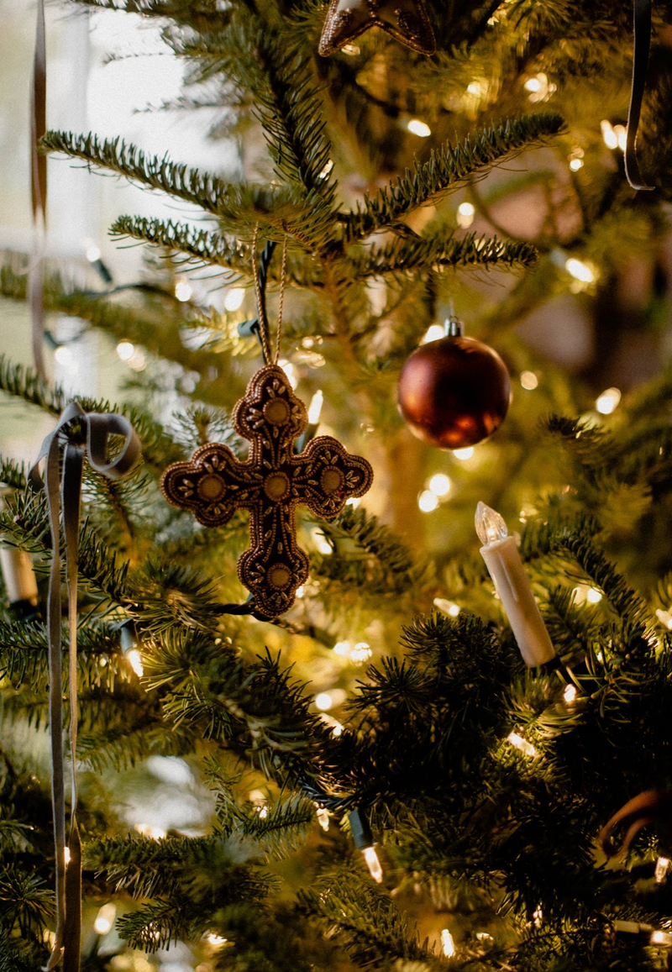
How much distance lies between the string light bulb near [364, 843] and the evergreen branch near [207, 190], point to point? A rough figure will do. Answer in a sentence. In the real scene, the string light bulb near [364, 843] and the evergreen branch near [207, 190] are separated by 334 millimetres, point to point.
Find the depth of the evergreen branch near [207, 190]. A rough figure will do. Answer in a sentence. Along the camera's viewing axis, the evergreen branch near [207, 190] is 459 millimetres out.
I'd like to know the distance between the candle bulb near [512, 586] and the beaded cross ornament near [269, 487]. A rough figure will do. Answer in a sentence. The distance from the candle bulb near [512, 586] to the beaded cross ornament near [269, 487] is 141 millimetres.
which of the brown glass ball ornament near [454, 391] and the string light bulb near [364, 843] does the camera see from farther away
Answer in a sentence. Of the brown glass ball ornament near [454, 391] and the string light bulb near [364, 843], the more distant from the viewpoint is the brown glass ball ornament.
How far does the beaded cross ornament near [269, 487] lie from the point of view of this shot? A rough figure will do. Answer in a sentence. The beaded cross ornament near [269, 487] is at a depth of 496 millimetres.
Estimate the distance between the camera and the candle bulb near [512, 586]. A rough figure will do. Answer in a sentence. The candle bulb near [512, 586] sits 467 millimetres from the camera.
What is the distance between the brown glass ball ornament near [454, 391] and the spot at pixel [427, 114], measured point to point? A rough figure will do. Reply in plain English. Straight-line distance, the brown glass ball ornament near [454, 391] to the spot at pixel [427, 114]: 225 millimetres.
